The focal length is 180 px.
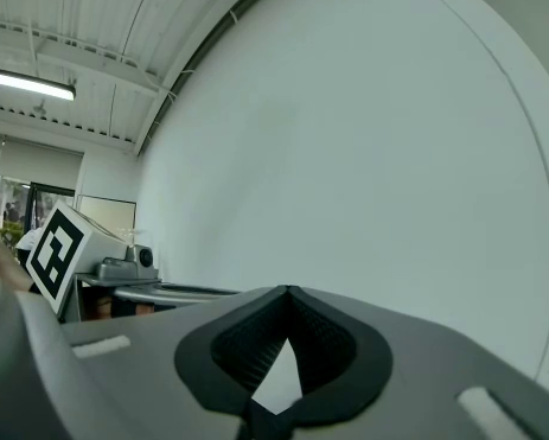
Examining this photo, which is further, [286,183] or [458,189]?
[286,183]

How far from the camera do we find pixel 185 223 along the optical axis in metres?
0.840

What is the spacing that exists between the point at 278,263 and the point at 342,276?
156 millimetres

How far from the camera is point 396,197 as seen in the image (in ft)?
0.787

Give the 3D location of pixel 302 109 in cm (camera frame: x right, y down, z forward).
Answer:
(6.4, -26.6, 38.0)

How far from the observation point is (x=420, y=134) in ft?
0.683

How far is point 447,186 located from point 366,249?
0.159m

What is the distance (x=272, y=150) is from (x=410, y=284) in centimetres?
41.8

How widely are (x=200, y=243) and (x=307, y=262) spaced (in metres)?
0.502

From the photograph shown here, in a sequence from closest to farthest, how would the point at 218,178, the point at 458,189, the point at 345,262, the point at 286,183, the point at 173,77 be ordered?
1. the point at 458,189
2. the point at 345,262
3. the point at 286,183
4. the point at 218,178
5. the point at 173,77

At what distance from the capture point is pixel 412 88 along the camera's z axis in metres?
0.208

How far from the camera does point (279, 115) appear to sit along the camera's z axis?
0.437 m

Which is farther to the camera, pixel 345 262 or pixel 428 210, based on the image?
pixel 345 262

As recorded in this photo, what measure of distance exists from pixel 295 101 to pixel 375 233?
0.370 meters

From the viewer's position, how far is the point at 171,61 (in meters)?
1.194

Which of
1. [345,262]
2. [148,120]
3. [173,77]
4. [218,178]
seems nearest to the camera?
[345,262]

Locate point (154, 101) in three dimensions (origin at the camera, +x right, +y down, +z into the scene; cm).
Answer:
(-131.5, -120.8, 150.7)

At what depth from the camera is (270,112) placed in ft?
1.511

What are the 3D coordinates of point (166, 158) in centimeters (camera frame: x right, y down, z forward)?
(-86.2, -46.4, 127.5)

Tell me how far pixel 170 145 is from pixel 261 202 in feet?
4.137

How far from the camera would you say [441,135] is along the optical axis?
0.605 feet

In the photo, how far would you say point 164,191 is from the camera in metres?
1.203
